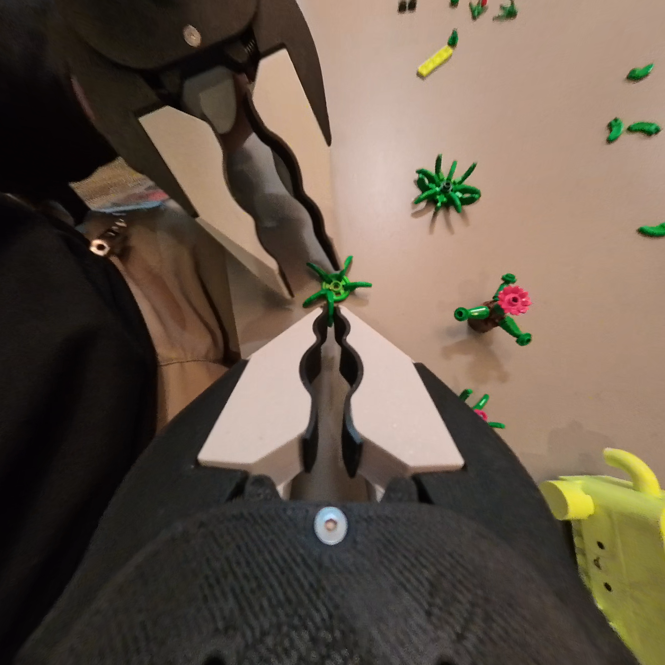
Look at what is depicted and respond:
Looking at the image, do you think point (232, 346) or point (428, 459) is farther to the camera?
point (232, 346)

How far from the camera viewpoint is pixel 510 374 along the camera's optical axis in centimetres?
16.4

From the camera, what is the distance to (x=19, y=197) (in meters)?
0.22

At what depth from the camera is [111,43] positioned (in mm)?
101

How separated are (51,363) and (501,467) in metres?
0.19

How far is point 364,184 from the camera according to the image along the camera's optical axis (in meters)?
0.20

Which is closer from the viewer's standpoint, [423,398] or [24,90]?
[423,398]

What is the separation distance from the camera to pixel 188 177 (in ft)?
0.41

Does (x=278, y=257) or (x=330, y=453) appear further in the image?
(x=278, y=257)

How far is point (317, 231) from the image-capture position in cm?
16.2

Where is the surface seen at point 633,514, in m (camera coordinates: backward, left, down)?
(-0.112, -0.120, 0.073)

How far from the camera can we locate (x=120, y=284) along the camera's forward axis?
0.21 m

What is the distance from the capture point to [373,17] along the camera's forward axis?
23.5 cm

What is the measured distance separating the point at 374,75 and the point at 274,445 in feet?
0.92

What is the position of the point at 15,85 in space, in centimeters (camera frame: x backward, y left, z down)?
(-16.6, 18.8, -14.7)

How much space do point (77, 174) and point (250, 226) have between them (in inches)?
7.63

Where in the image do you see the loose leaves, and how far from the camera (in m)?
(640,127), 0.191 m

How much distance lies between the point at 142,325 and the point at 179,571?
201 mm
